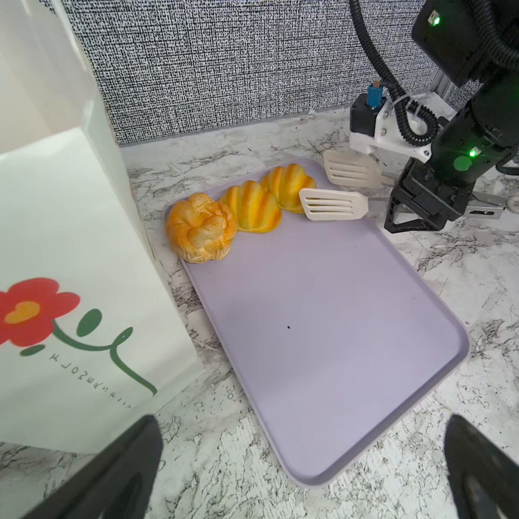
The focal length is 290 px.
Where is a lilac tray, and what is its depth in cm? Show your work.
Pixel: (343, 339)
Edges: (240, 381), (422, 280)
Size in pixels = √((422 − 240)² + (381 − 280)²) = 208 px
Actual size ≈ 26.7 cm
Depth = focal length × actual size / size in pixels = 290 × 26.7 / 208 = 37.2 cm
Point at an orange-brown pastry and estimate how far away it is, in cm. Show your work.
Pixel: (202, 224)
Edges: (169, 213), (230, 245)
Size in pixels = √((230 − 169)² + (245 − 213)²) = 69 px
Actual size ≈ 8.3 cm
Depth = focal length × actual size / size in pixels = 290 × 8.3 / 69 = 34.9 cm
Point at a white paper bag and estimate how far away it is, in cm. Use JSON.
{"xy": [32, 344], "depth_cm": 13.2}
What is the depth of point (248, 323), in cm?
33.8
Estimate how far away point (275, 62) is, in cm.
52.9
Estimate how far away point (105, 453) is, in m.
0.08
